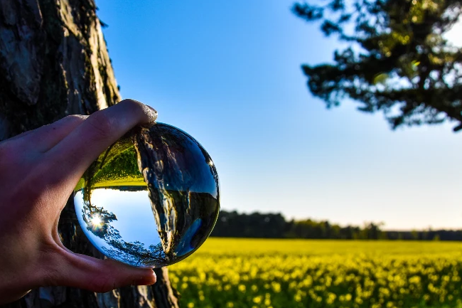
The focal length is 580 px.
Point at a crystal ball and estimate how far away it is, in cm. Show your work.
Position in the image: (148, 196)
Edges: (91, 242), (205, 153)
Apparent size = √((205 − 91)² + (242 − 153)²) = 145 px
Actual size ≈ 7.8 cm
Distance = focal length × actual size ÷ apparent size = 580 × 7.8 ÷ 145 = 31.2 cm
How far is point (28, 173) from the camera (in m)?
0.26
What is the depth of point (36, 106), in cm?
39.1
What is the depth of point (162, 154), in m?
0.32
